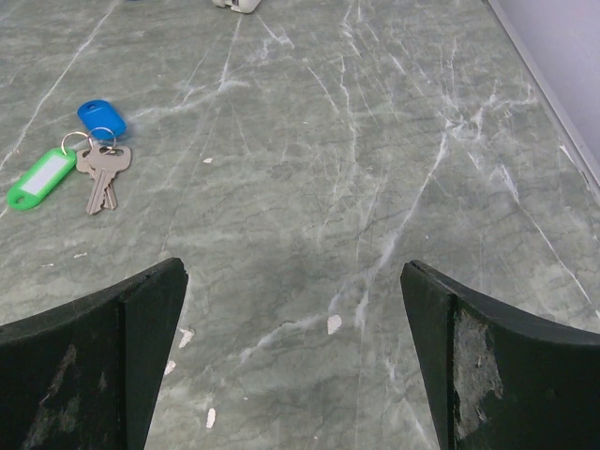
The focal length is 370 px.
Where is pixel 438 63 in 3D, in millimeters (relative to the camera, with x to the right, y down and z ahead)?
(113, -137, 316)

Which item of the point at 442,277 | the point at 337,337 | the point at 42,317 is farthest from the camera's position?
the point at 337,337

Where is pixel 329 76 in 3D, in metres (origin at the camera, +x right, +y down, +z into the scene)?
(0.018, -0.118, 0.297)

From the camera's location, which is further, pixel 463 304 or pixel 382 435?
pixel 382 435

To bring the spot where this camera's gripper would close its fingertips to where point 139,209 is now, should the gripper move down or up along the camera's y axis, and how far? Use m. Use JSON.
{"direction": "up", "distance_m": 0.025}

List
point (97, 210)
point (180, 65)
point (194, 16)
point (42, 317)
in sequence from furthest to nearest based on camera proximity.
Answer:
point (194, 16) > point (180, 65) > point (97, 210) > point (42, 317)

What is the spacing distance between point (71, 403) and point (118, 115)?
220 mm

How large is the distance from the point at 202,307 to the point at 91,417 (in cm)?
11.4

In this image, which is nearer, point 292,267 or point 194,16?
point 292,267

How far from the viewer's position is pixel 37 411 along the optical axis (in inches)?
2.68

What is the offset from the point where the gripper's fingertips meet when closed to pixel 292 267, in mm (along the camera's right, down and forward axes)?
(-6, 9, 64)

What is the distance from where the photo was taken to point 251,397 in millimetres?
179

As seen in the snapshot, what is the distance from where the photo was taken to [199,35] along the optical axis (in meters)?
0.310

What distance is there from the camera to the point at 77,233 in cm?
21.4

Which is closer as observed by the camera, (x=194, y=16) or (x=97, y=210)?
(x=97, y=210)

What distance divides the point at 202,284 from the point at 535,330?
169mm

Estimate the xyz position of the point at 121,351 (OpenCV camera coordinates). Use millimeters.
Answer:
(-50, 35, 98)

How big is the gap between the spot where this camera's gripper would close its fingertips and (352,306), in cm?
6.9

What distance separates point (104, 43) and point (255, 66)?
0.125 meters

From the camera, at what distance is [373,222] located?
0.232 m

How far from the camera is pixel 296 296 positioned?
0.673 feet

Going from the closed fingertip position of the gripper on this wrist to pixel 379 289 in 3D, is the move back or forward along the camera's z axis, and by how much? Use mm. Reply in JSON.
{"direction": "forward", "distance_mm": 61}

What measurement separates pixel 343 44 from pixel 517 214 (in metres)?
0.199

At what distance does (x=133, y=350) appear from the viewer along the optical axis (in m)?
0.105

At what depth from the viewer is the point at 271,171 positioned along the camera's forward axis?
24.6cm

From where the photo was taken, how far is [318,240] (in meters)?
0.223

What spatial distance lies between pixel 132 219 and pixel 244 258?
2.85 inches
